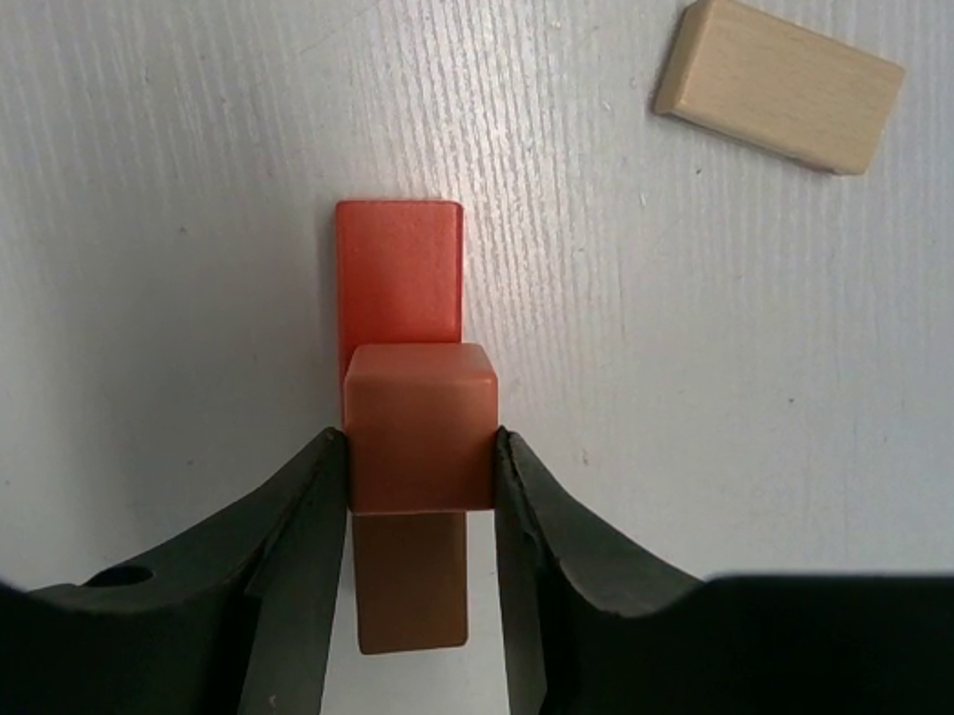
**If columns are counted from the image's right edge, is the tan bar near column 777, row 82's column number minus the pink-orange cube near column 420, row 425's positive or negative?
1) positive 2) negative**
2)

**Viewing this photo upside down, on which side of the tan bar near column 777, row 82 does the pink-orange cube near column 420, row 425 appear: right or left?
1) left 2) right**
2)

